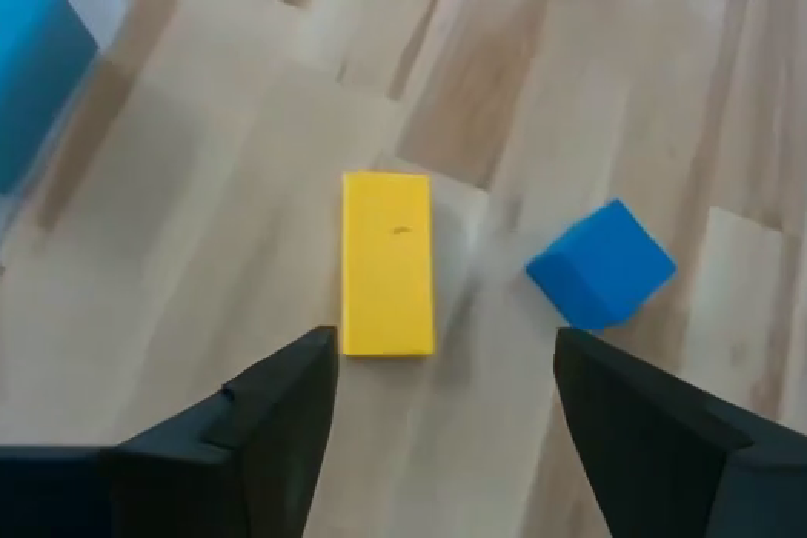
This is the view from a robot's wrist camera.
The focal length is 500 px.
Query: Would 'it's to the right of the yellow bar at (388, 265)' be a correct hint for locating the blue cube at (603, 262) in this photo?
Result: Yes
Query: With a horizontal ruler's zero at the left edge of the photo, which has the larger reading, the blue cube at (603, 262) or the yellow bar at (388, 265)?
Result: The blue cube
